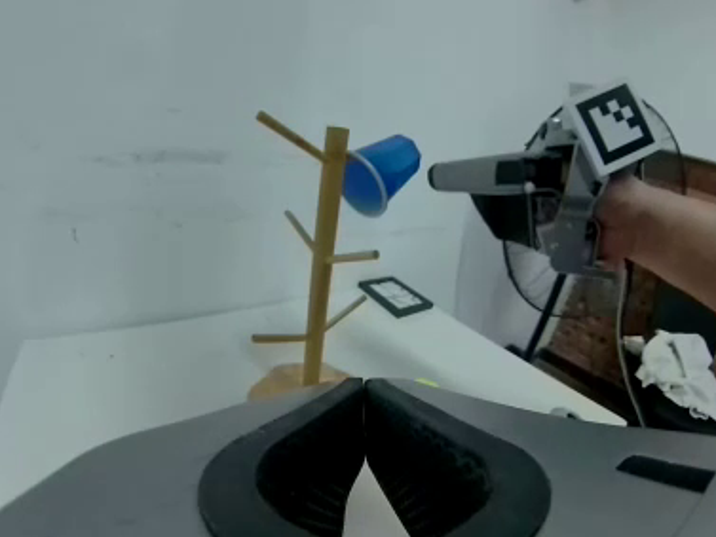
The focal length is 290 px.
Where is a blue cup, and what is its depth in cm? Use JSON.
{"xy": [380, 167], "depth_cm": 26.4}
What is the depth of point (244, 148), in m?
0.454
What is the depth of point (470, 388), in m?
0.418
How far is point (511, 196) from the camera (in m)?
0.245
